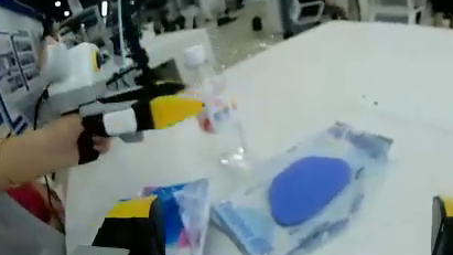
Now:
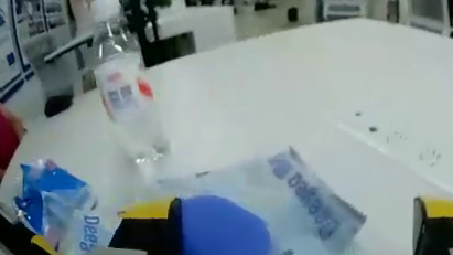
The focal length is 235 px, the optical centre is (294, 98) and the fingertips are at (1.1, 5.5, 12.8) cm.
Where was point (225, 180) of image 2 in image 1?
[306, 148]
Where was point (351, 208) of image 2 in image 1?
[384, 138]
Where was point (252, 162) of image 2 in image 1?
[317, 135]
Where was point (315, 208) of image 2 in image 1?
[364, 145]
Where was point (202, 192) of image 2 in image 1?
[297, 158]
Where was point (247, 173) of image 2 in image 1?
[317, 142]
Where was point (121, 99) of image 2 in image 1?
[223, 116]
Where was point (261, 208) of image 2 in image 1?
[336, 154]
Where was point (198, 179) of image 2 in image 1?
[290, 153]
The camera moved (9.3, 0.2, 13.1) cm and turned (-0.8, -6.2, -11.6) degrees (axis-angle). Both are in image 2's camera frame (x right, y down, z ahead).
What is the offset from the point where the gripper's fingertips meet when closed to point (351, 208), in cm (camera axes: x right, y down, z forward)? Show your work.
Match in image 1: (384, 138)
Lens distortion: too large to triangulate
Depth by eye ~ 13.1 cm
Right of the camera ~ 3.5 cm
Down from the camera ~ 6.9 cm
Offset = (right, down, depth) - fingertips = (3.5, 6.9, 13.1) - (1.1, 5.5, 12.8) = (2.4, 1.4, 0.3) cm
Between the fingers? maybe
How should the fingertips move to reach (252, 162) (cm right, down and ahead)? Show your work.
Match in image 1: (317, 135)
Lens distortion: small
Corrected for the turn = (317, 135) rotated by (0.8, 6.2, 11.6) degrees = (335, 139)
Disparity in x = 335 - 252 = 83 px
Pixels from centre = 335 - 294 = 41 px
Depth = (focal length * move right - pixels from centre * move ahead) / disparity = (235 * 9.3 - 41 * 13.1) / 83 = (2185.5 - 537.1) / 83 = 1648.4 / 83 = 19.9 cm
Right of the camera ~ -3.7 cm
Down from the camera ~ 5.7 cm
Offset = (right, down, depth) - fingertips = (-3.7, 5.7, 19.9) - (1.1, 5.5, 12.8) = (-4.8, 0.2, 7.1) cm
Between the fingers? no
